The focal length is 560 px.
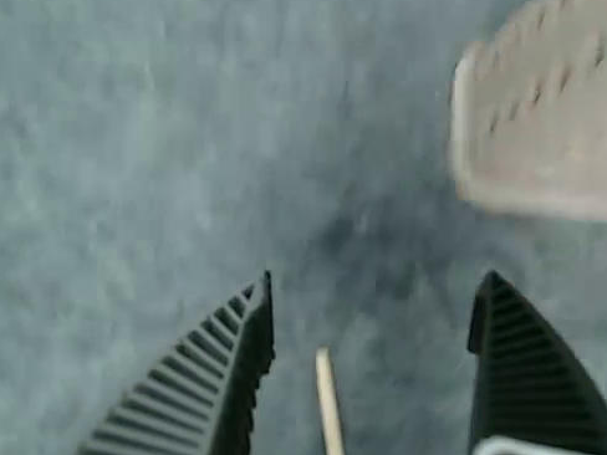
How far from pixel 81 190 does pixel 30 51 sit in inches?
2.58

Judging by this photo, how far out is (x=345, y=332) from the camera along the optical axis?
23.1cm

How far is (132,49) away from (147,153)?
4.8 cm

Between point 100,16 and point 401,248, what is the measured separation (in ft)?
0.540

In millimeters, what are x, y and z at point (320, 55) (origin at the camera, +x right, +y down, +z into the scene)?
(8, -77, 249)

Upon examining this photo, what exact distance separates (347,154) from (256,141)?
1.57 inches

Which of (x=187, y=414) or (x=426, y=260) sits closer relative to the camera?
(x=187, y=414)

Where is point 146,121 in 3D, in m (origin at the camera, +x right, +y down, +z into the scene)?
(-0.066, -0.045, 0.242)

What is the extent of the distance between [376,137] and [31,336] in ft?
0.527

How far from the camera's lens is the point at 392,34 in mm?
252

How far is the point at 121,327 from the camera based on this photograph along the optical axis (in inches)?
8.90

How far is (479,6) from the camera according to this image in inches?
10.20

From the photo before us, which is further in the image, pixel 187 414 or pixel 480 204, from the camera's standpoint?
pixel 480 204

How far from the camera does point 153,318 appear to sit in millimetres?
227

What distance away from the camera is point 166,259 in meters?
0.232

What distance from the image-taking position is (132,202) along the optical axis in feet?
0.771

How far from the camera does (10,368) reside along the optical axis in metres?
0.221

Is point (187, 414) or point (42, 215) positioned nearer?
point (187, 414)

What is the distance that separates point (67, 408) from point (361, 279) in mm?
124

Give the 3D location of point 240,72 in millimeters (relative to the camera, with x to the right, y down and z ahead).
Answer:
(-27, -68, 248)

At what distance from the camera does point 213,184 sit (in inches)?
9.38
